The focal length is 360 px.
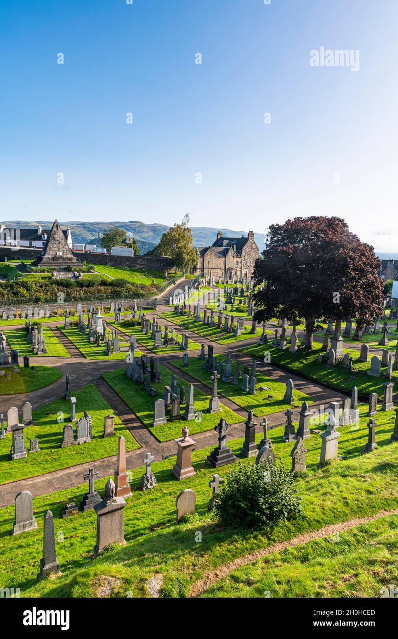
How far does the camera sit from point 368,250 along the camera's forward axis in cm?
2759

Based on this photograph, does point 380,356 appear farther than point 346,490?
Yes

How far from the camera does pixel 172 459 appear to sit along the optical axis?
1492 centimetres

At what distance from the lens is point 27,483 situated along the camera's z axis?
13.0 m

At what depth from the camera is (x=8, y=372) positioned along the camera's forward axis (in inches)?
870

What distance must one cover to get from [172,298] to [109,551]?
47.9 metres

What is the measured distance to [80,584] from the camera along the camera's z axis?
22.5 ft

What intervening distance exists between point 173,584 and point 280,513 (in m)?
2.91

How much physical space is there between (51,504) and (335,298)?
20.9m

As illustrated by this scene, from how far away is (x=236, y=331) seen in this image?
36.6 meters

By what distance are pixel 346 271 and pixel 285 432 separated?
13691 mm

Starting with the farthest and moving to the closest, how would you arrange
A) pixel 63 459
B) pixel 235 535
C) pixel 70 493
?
pixel 63 459 > pixel 70 493 > pixel 235 535

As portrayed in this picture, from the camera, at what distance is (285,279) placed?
1073 inches

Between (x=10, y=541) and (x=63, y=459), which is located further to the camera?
(x=63, y=459)

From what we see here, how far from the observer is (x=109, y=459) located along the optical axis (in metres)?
14.8

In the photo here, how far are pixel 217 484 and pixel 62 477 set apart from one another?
19.6ft

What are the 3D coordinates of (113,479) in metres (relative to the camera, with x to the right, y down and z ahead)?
(-2.97, 5.58, 12.59)

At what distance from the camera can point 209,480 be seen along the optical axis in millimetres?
13125

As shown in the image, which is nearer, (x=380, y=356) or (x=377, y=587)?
(x=377, y=587)

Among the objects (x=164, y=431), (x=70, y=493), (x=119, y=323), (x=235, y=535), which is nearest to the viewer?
(x=235, y=535)

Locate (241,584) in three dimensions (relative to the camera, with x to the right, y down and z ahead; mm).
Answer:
(785, 4898, 6672)

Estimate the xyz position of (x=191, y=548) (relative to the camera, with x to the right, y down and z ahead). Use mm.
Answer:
(-157, 5048, 7965)

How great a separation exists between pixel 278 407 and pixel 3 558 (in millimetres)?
14334
